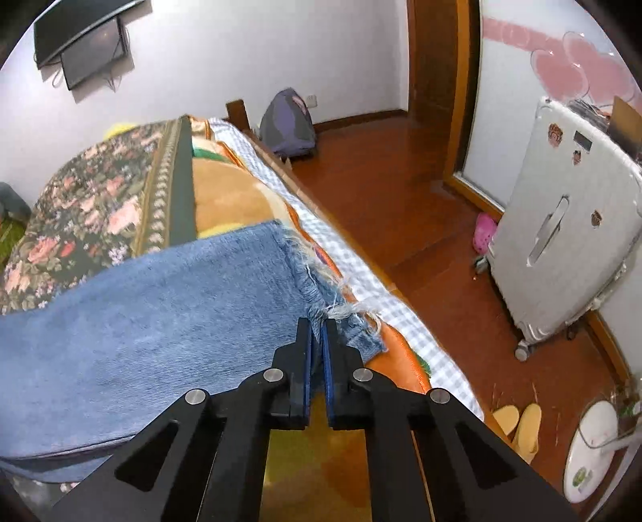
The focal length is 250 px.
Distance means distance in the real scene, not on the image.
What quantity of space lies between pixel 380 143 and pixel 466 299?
1181mm

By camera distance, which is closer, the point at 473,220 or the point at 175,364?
the point at 175,364

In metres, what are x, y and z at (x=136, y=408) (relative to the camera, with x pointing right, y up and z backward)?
(-0.101, -0.081, -0.096)

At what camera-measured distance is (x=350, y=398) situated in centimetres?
7.1

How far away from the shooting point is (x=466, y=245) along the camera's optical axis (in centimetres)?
87.9

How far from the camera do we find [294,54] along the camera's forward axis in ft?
3.74

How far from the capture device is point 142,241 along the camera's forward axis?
0.689ft

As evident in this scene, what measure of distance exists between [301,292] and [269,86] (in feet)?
5.29

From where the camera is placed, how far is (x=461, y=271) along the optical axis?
81.4cm

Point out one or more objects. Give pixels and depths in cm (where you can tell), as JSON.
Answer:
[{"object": "white suitcase", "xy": [562, 249]}, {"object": "wooden floor", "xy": [381, 180], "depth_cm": 118.8}, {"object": "frayed hem", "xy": [341, 309]}]

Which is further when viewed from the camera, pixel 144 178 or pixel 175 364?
pixel 144 178

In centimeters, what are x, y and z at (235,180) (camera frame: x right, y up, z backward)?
(-9.9, 10.8, -28.9)

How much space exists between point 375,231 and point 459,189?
0.52m

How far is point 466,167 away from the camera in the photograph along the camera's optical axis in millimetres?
929

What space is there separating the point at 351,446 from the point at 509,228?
73.3cm

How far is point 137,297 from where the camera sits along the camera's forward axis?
138 millimetres

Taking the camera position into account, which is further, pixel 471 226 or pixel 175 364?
pixel 471 226

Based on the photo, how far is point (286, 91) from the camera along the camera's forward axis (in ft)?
3.96
